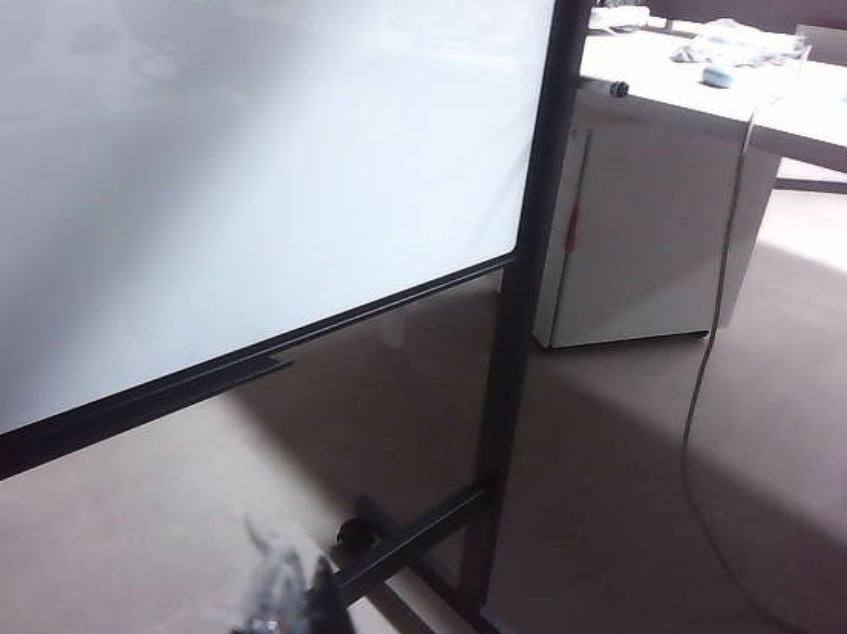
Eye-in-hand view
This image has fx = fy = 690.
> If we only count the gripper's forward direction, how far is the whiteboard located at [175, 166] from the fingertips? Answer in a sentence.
Depth-wise, along the approach, the whiteboard located at [175, 166] lies in front of the fingers by 37.5 cm.
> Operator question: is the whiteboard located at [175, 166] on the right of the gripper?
no
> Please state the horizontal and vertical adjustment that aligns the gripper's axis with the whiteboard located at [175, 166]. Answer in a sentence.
In the end effector's frame, pointing the fingers straight at the whiteboard located at [175, 166] calls for a shift of 12.1 cm to the left and 6.1 cm down.
